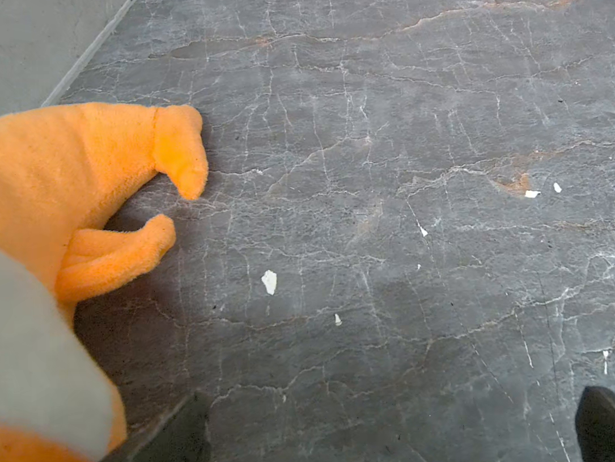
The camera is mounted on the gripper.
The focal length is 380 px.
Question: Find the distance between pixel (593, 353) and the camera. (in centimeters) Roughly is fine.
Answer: 13cm

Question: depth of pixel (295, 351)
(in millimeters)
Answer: 157mm

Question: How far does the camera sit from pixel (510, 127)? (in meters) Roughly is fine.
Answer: 0.19m

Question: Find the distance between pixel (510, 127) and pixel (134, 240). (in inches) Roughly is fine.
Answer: 7in

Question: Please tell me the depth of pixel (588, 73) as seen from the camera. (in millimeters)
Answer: 197mm

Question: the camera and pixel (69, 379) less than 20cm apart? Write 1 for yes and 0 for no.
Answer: 1

